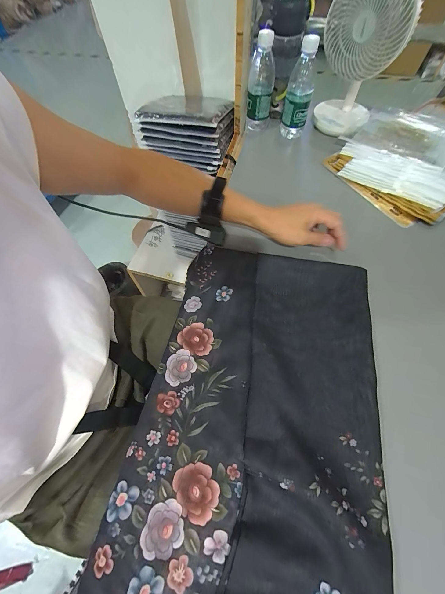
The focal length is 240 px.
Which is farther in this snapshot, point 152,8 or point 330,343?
point 152,8

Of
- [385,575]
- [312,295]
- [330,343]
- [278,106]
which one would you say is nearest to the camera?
[385,575]

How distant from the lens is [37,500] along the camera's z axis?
1.155 ft

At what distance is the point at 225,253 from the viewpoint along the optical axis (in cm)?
45.2

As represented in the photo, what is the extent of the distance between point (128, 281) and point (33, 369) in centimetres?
86.8

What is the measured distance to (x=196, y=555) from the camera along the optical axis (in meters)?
0.267

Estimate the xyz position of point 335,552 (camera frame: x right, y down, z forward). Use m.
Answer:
(0.120, 0.271, 0.256)

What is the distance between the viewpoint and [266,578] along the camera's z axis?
252 millimetres

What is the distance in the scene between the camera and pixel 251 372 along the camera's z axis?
34.6cm

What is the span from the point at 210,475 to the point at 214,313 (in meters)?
0.219

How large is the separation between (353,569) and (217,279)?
389 mm

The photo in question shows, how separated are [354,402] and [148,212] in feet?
3.720

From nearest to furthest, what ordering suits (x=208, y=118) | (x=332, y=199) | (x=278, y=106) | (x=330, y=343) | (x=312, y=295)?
1. (x=330, y=343)
2. (x=312, y=295)
3. (x=208, y=118)
4. (x=332, y=199)
5. (x=278, y=106)

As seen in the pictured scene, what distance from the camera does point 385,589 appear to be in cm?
23.7

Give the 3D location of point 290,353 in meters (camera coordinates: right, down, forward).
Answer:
(0.101, 0.084, 0.358)

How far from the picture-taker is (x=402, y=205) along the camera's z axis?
48.1 cm

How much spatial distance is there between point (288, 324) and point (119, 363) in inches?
11.99

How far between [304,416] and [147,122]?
623 millimetres

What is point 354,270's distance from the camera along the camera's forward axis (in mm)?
399

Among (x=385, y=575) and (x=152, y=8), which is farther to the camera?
(x=152, y=8)

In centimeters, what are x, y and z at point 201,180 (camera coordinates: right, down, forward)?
(-3.3, -18.1, 37.5)

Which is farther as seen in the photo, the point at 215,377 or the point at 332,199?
the point at 332,199

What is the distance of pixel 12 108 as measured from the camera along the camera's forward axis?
0.634 feet
